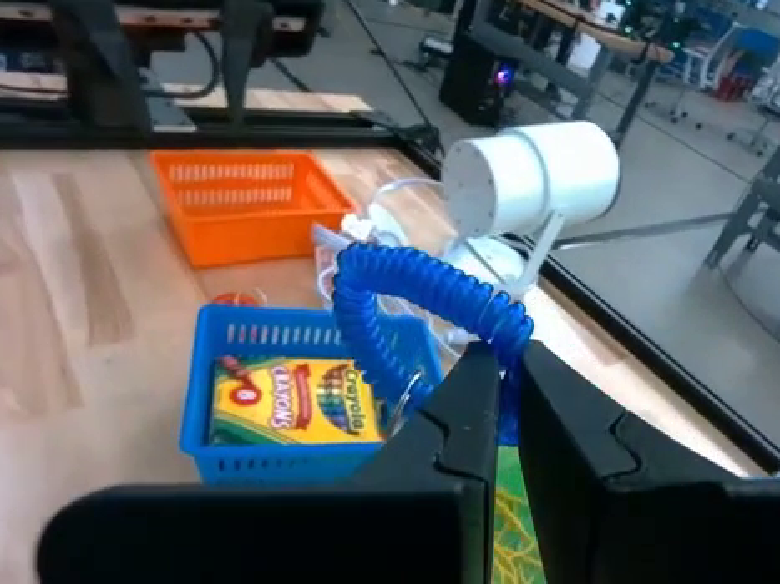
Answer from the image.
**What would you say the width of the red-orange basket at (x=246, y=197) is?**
15.1 cm

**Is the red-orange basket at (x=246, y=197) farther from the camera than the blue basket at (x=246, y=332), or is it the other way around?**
the red-orange basket

